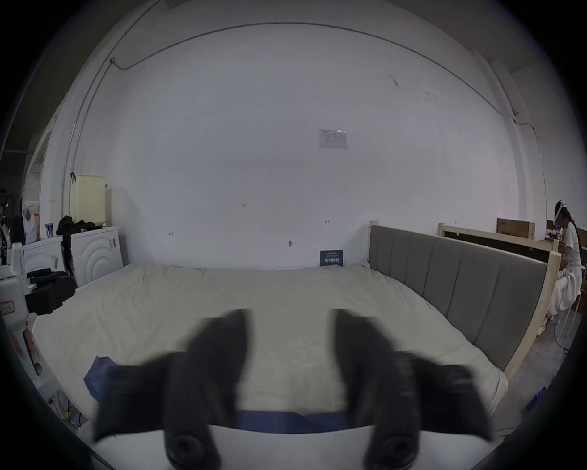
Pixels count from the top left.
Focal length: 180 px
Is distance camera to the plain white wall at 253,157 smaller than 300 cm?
yes
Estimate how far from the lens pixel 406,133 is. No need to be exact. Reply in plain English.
Pixel 406,133 is at a depth of 120 cm.
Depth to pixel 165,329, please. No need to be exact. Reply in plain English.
Relative to the camera, pixel 165,329 sits at a depth of 46 cm.
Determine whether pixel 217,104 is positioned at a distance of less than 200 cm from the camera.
yes
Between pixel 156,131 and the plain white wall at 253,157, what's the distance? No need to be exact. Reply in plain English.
From pixel 156,131 to the plain white wall at 253,157 it is 105 cm.
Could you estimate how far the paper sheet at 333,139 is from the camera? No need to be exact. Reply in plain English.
Along the camera's viewing axis, the paper sheet at 333,139 is 120 cm out.
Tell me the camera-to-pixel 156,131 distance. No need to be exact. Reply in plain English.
The camera sees pixel 156,131 at a depth of 110 cm.
